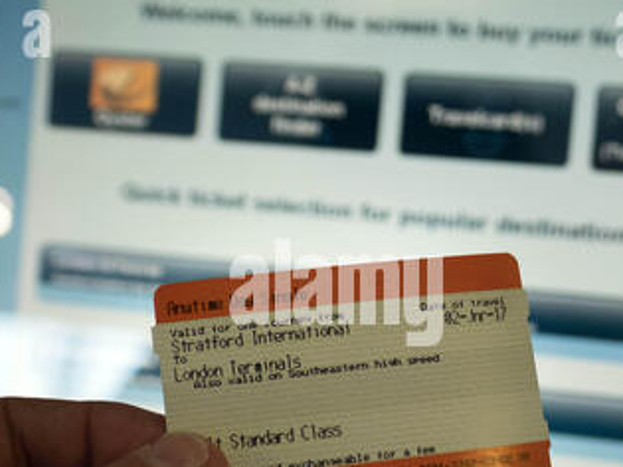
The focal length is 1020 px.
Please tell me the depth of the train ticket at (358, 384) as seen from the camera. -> around 231 mm
